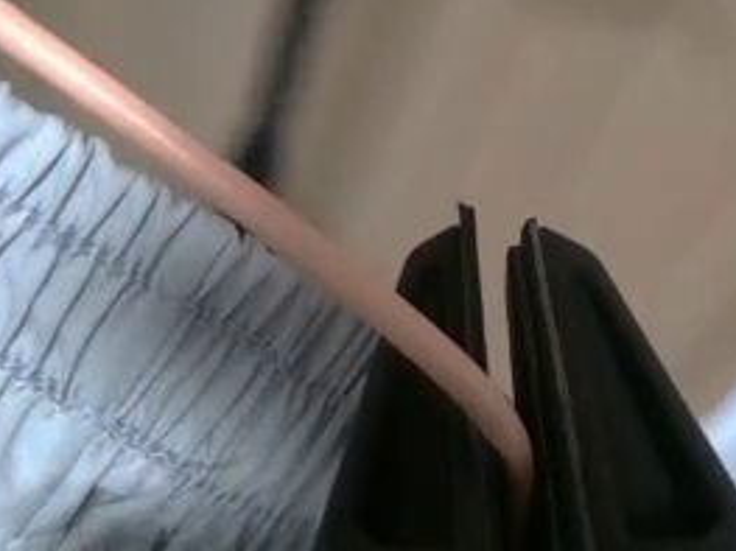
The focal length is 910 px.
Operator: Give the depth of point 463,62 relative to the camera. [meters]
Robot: It's roughly 0.893 meters from the lens.
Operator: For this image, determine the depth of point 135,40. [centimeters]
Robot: The camera is 80.5 centimeters from point 135,40.
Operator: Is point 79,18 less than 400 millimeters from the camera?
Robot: No.
